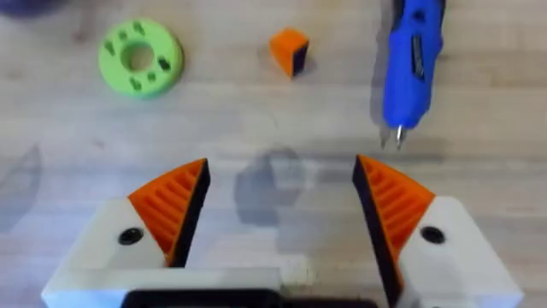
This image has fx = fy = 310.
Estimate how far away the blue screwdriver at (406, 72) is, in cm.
30.3
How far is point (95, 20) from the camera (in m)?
0.364
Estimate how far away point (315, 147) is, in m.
0.354
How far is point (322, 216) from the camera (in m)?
0.352
